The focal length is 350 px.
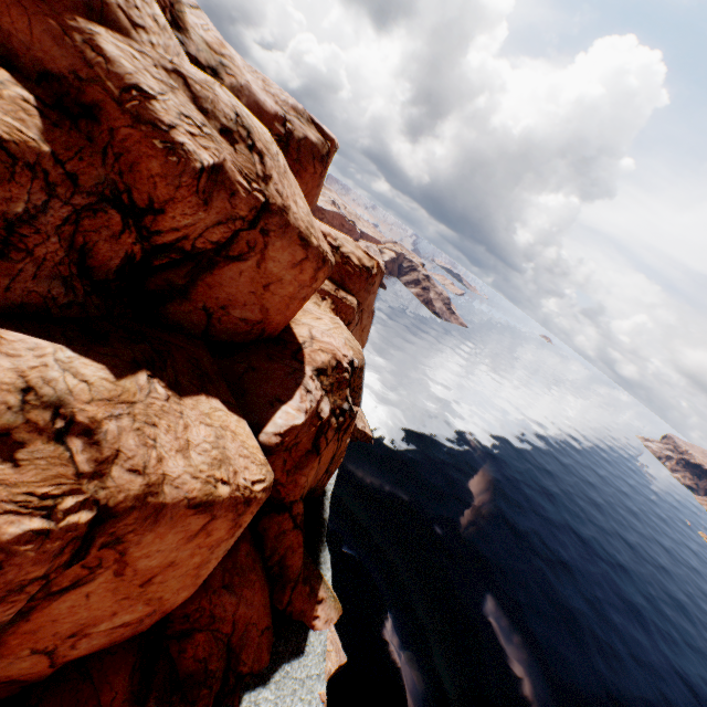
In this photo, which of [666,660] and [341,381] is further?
[666,660]

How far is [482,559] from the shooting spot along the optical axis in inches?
1709

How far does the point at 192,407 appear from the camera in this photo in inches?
618

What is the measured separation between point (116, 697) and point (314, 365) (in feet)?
63.1

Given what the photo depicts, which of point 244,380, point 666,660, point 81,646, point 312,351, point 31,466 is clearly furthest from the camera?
point 666,660

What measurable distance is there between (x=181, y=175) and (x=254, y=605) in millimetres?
23506

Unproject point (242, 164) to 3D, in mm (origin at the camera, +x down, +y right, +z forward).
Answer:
(-9731, -5702, 18156)

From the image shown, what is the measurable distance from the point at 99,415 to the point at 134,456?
1.83 m

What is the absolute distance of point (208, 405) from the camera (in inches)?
655

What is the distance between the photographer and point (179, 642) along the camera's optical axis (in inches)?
695

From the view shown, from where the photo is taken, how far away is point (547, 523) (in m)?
60.0

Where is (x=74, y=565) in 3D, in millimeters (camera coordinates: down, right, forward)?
(6573, -8667, 10984)

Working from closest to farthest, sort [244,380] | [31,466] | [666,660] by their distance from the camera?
[31,466]
[244,380]
[666,660]

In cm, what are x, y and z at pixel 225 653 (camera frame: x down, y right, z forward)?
(1662, -707, 1959)

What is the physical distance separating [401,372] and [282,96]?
56.3 meters

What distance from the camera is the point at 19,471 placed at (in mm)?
9922

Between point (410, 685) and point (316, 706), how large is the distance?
8593 mm

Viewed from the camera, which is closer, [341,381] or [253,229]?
[253,229]

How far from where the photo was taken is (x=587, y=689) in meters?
36.9

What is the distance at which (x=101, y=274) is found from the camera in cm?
1530

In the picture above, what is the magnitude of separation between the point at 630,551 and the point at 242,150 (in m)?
93.9

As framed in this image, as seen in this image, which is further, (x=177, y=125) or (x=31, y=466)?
(x=177, y=125)

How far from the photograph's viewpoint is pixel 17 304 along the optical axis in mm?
12203
